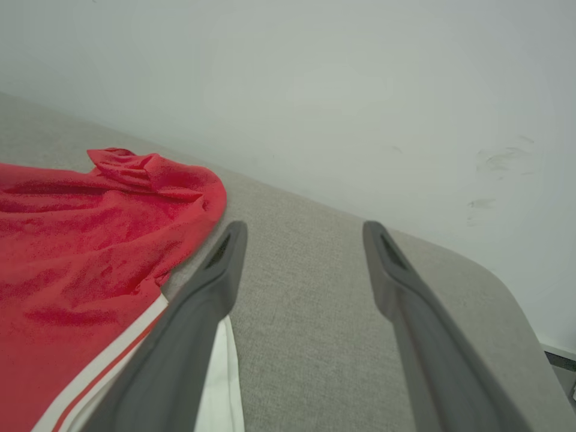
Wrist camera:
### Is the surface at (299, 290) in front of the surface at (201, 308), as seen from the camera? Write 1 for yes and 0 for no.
0

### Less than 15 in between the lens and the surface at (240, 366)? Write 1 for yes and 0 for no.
1

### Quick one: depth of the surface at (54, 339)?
7.8 in.

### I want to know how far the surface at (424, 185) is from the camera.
23.3 in.

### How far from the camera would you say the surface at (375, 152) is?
23.0 in.

